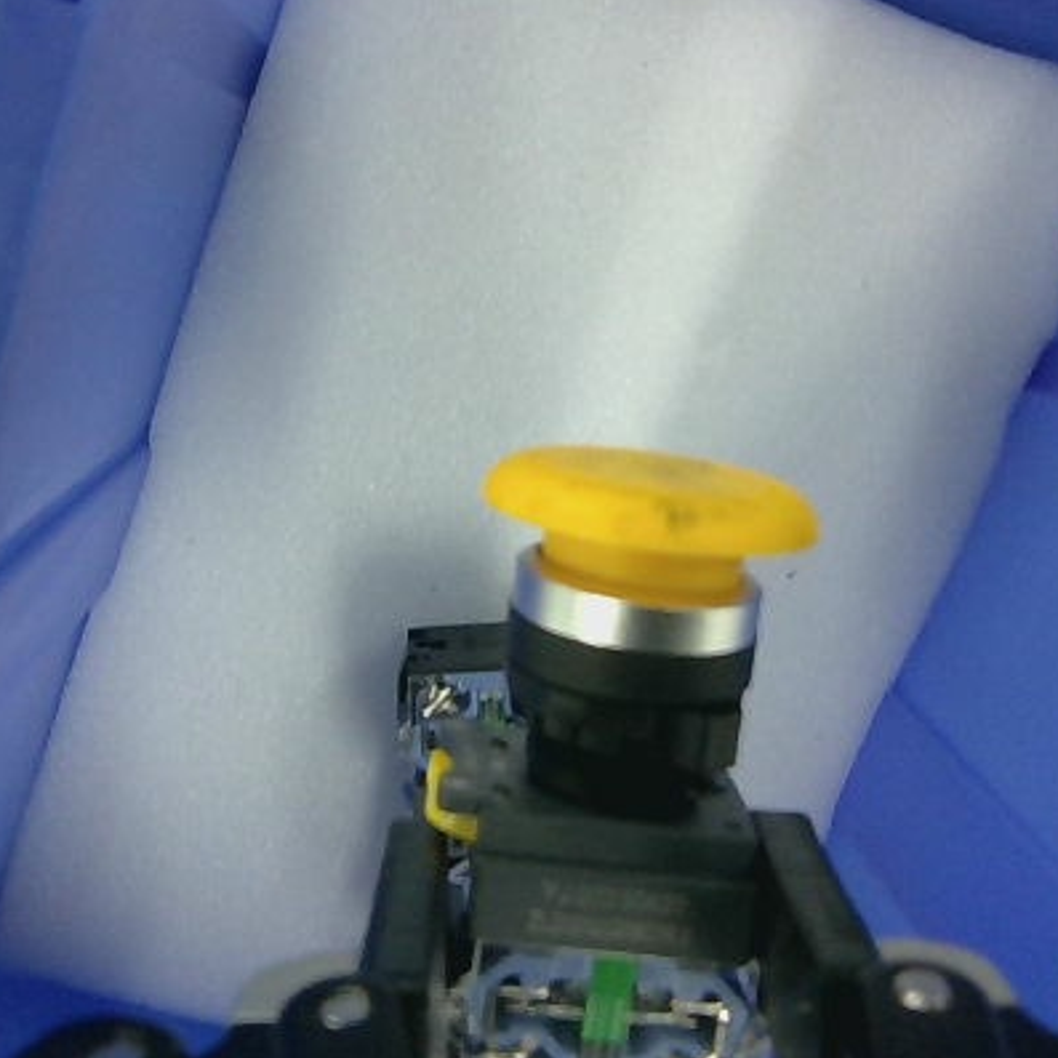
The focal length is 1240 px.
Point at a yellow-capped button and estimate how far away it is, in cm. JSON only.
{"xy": [654, 529], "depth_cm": 14.2}
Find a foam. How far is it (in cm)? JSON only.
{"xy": [590, 174], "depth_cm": 24.5}
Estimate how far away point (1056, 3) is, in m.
0.229
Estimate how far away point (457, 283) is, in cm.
24.7
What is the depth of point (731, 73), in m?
0.243
